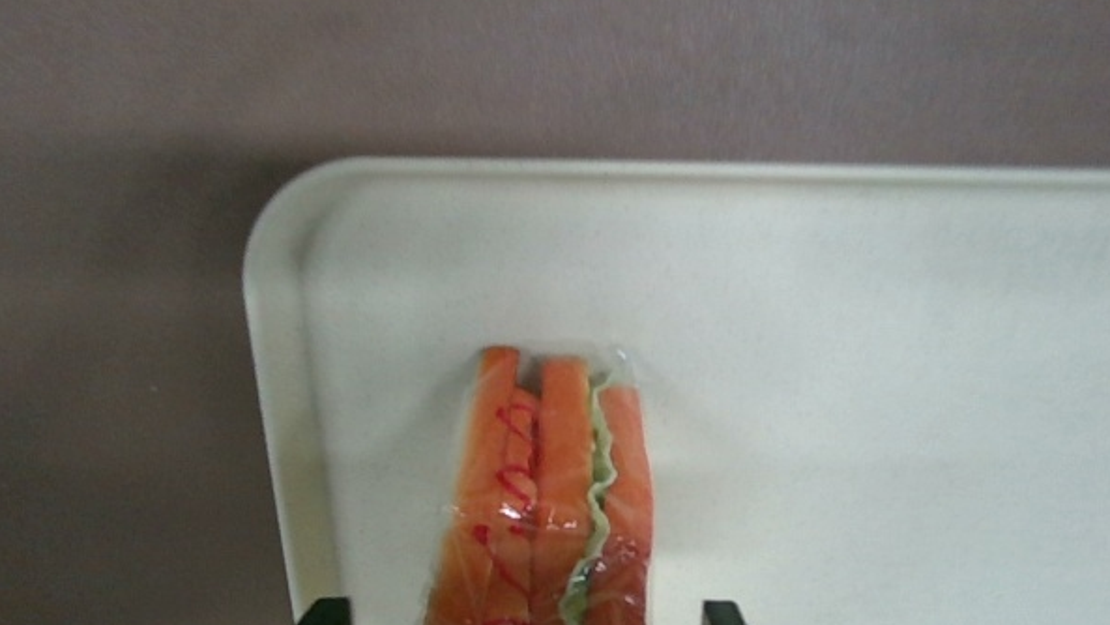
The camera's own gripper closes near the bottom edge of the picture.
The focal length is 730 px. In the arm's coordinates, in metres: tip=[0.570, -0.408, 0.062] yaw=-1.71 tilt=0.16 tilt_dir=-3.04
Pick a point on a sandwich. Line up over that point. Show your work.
Sandwich: at (532, 584)
Spot straight below the gripper: (531, 622)
Gap right in the picture ≈ 0.000 m
Gap up in the picture ≈ 0.018 m
Picture right, in the arm's axes = (cos(yaw), sin(yaw)) = (cos(-1.71), sin(-1.71)) = (-0.139, -0.990)
Picture up, in the arm's axes = (-sin(yaw), cos(yaw)) = (0.990, -0.139)
Move = gap right × picture right + gap up × picture up = 0.000 × (-0.139, -0.990) + 0.018 × (0.990, -0.139) = (0.018, -0.003) m
Target = tip + move = (0.570, -0.408) + (0.018, -0.003) = (0.588, -0.411) m
Length of the move = √(0.018² + (-0.003)²) = 0.018 m
Lined up before moving (within 0.02 m)? 0.018 < 0.02, so yes
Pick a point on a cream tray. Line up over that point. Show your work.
Cream tray: at (880, 401)
Spot straight below the gripper: (531, 622)
Gap right in the picture ≈ 0.102 m
Gap up in the picture ≈ 0.029 m
Picture right, in the arm's axes = (cos(yaw), sin(yaw)) = (cos(-1.71), sin(-1.71)) = (-0.139, -0.990)
Picture up, in the arm's axes = (-sin(yaw), cos(yaw)) = (0.990, -0.139)
Move = gap right × picture right + gap up × picture up = 0.102 × (-0.139, -0.990) + 0.029 × (0.990, -0.139) = (0.015, -0.105) m
Target = tip + move = (0.570, -0.408) + (0.015, -0.105) = (0.585, -0.513) m
Length of the move = √(0.015² + (-0.105)²) = 0.106 m
Lined up before moving (within 0.02 m)? 0.106 ≥ 0.02, so no
